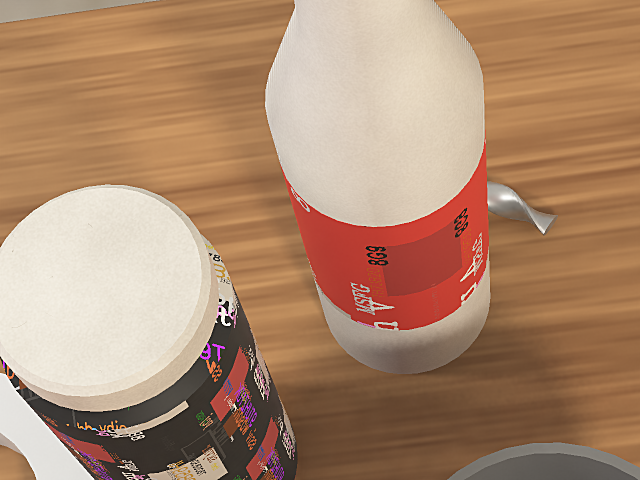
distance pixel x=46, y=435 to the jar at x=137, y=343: 145 mm
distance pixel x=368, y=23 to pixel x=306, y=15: 16 mm
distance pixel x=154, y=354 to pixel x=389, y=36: 96 mm
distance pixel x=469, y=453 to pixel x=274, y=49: 182 mm
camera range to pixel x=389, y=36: 346 mm
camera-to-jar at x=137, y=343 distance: 352 mm
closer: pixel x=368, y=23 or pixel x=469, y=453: pixel x=368, y=23
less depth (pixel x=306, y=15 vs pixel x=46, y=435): pixel x=306, y=15
